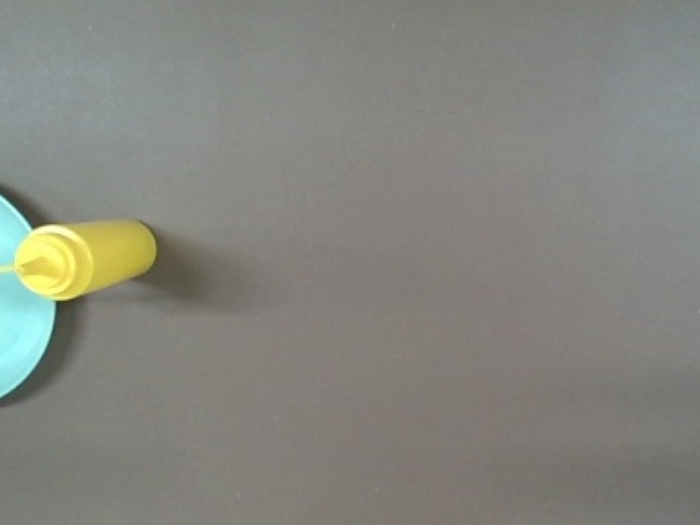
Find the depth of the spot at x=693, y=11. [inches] Approx. 21.4 inches
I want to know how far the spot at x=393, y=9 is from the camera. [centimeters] Approx. 56.0 centimeters
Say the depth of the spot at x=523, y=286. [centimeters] Approx. 57.2 centimeters
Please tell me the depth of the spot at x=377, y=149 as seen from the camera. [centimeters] Approx. 57.0 centimeters
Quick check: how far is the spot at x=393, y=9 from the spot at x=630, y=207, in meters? Approx. 0.244 meters
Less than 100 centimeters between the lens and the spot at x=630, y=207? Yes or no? Yes
